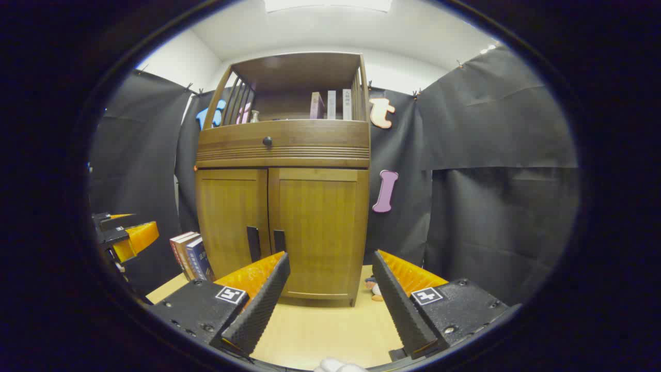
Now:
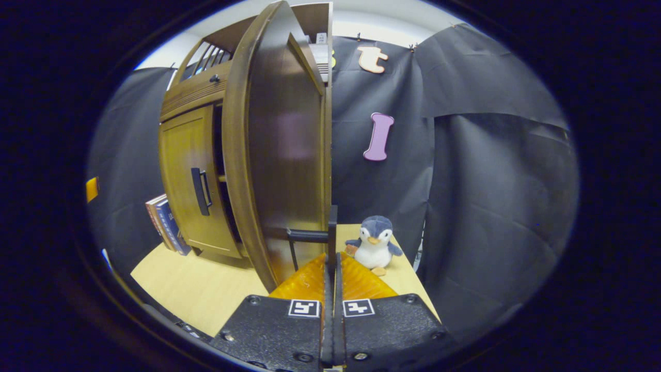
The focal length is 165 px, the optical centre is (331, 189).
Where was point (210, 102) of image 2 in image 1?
[265, 166]
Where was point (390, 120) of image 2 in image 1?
[395, 175]
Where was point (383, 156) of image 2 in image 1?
[388, 208]
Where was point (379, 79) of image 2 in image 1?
[387, 134]
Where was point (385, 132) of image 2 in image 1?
[391, 186]
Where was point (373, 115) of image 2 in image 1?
[381, 173]
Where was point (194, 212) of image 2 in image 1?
[239, 260]
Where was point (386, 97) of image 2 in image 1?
[393, 153]
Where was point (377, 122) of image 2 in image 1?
[384, 179]
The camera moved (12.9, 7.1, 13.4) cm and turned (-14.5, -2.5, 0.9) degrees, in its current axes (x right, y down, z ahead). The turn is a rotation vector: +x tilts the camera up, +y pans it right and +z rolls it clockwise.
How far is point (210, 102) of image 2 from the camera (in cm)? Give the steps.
Match in image 1: (265, 166)
Lens distortion: too large to triangulate
Estimated depth ~ 26.5 cm
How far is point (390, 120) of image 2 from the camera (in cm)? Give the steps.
Match in image 1: (395, 175)
Lens distortion: too large to triangulate
Estimated depth ~ 79.7 cm
